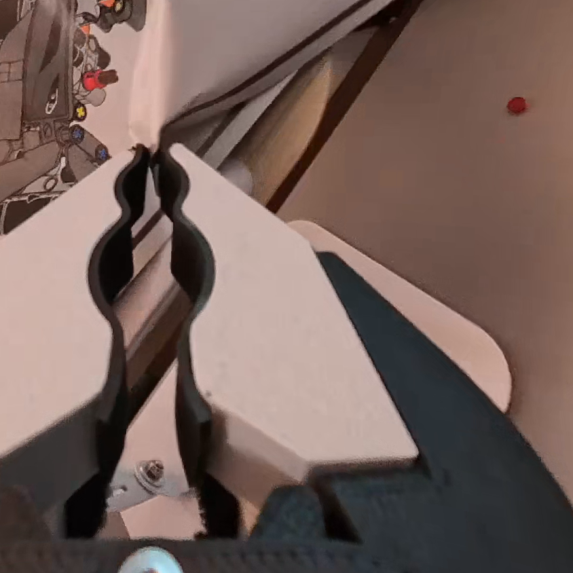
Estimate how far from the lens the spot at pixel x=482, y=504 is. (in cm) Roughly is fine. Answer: 7 cm
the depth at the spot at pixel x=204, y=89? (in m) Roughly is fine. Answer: 0.13 m
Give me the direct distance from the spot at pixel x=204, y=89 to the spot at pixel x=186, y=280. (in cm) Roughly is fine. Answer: 6 cm
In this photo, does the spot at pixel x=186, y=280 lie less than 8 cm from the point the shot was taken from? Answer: no
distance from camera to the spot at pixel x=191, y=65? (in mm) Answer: 131 mm
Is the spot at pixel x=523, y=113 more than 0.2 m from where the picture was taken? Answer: yes
